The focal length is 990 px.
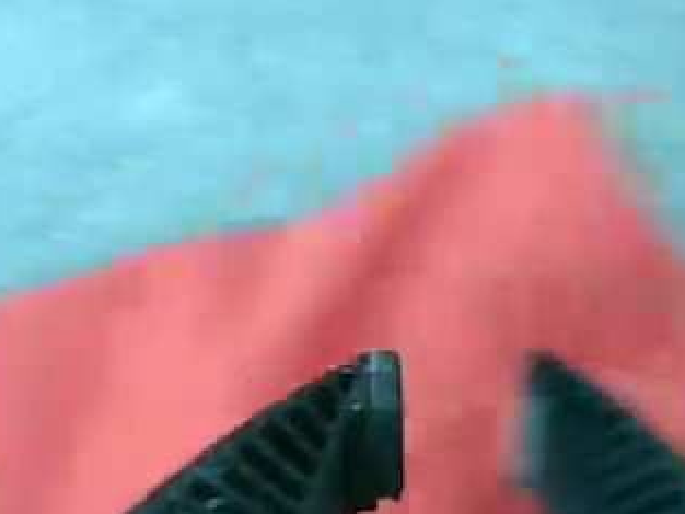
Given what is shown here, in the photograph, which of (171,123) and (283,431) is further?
(171,123)

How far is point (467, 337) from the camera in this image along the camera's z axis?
219mm

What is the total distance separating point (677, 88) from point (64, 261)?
14.7 cm

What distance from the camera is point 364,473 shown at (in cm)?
11.8

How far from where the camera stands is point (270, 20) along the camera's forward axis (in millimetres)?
233

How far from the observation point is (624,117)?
0.770 feet

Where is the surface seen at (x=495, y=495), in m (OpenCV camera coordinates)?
(0.032, 0.050, 0.211)

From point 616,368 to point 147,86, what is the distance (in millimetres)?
122

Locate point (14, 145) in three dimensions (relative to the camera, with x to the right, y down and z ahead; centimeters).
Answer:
(-7.0, -2.4, 22.2)

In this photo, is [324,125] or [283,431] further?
[324,125]

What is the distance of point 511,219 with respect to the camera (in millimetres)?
226

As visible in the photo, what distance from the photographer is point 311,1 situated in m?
0.235

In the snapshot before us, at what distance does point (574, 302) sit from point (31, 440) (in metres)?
0.117

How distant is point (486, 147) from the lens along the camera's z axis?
0.754 feet

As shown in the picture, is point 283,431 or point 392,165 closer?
point 283,431

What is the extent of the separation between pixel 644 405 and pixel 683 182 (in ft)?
0.178

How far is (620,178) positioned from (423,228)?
0.162 feet

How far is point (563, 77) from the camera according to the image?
0.236m

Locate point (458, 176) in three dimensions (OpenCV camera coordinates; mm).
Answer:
(27, -19, 228)

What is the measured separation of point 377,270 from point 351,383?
99 millimetres

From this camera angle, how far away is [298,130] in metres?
0.228
